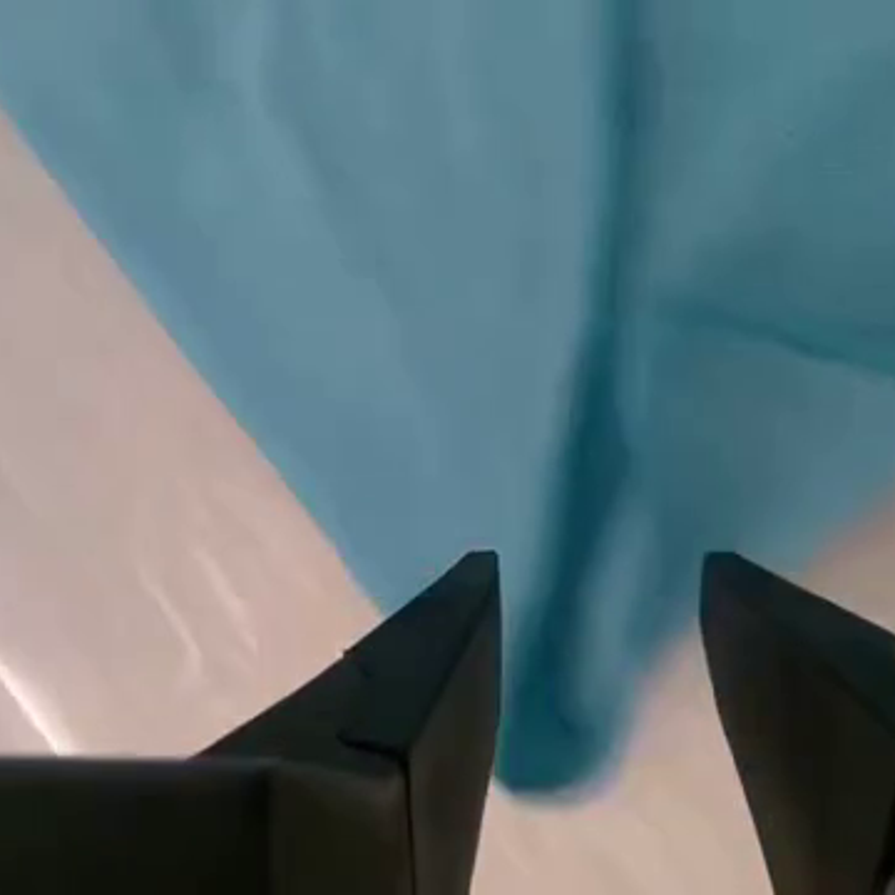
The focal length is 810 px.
### How far must I push the gripper forward so the fingertips line up with the turquoise towel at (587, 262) (cm)? Round it.
8 cm

### Q: in the gripper's frame, how should the end effector translate to align with the turquoise towel (cm)? Round it.
Left by 0 cm; up by 3 cm

